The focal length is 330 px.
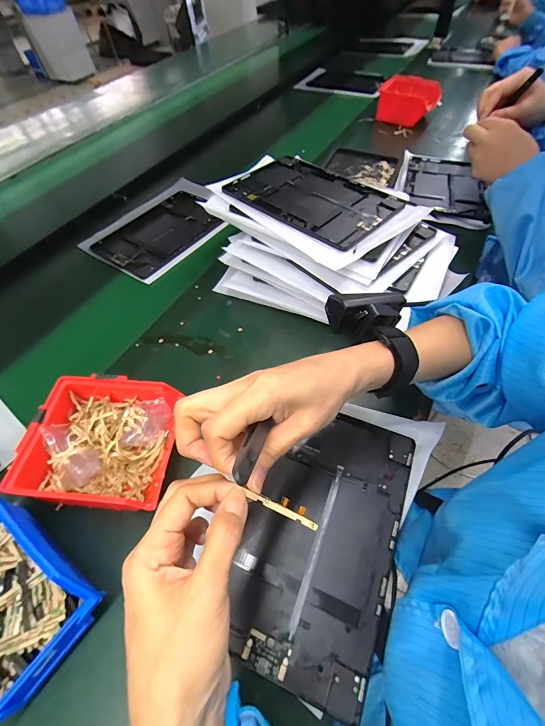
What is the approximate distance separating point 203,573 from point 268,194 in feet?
1.596

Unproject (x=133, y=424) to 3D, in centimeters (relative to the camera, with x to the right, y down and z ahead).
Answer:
(-14.6, 6.5, 34.5)

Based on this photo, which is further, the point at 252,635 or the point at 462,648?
the point at 252,635

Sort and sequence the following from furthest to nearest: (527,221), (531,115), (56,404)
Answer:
(531,115) > (527,221) > (56,404)

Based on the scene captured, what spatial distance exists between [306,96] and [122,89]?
2.053 feet

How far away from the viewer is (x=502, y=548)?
0.221 meters

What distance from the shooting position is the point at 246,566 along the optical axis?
0.986 ft

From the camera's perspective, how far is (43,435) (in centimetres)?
31.9

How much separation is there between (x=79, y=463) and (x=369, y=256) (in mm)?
408

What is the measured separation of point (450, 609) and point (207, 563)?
167mm

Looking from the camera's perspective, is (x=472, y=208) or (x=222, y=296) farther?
(x=472, y=208)

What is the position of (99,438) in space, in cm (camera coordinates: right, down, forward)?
(-18.3, 8.0, 34.9)

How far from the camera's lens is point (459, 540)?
0.257m

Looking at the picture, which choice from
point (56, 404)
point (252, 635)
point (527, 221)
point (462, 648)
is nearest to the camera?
point (462, 648)

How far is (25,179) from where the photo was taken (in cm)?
83.9

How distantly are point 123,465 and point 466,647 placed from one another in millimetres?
317

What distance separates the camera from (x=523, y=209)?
1.528ft

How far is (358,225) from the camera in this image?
0.457 metres

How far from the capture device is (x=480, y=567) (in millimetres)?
229

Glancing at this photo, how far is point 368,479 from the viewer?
33.9 cm

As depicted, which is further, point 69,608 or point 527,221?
point 527,221

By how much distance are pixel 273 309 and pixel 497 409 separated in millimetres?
302

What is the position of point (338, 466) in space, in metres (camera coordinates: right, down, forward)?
(0.070, 0.109, 0.345)
